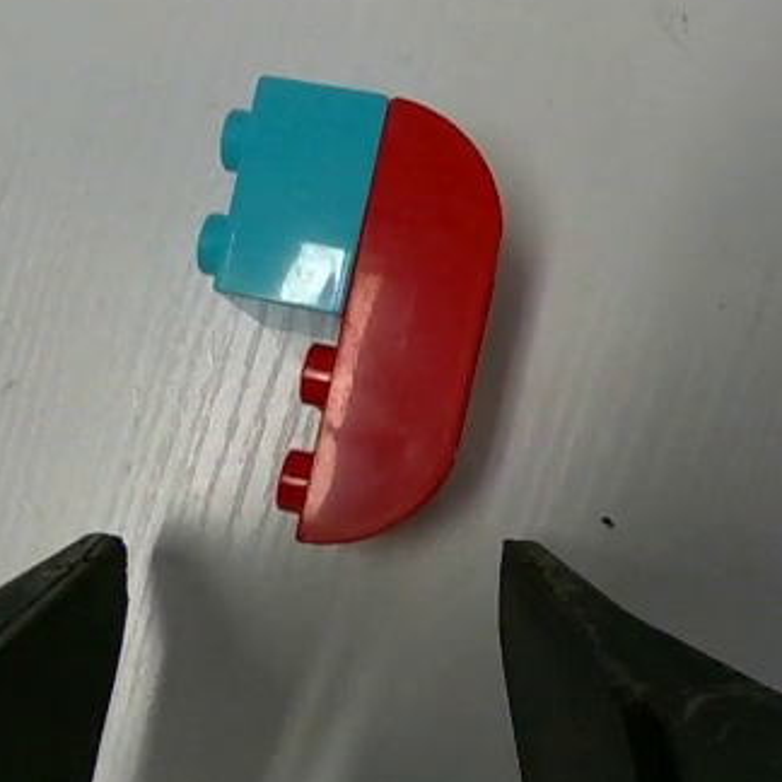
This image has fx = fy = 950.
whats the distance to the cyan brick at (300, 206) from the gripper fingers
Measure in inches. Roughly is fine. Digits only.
2
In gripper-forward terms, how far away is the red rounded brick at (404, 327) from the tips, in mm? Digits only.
15
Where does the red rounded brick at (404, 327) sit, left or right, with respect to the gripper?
right
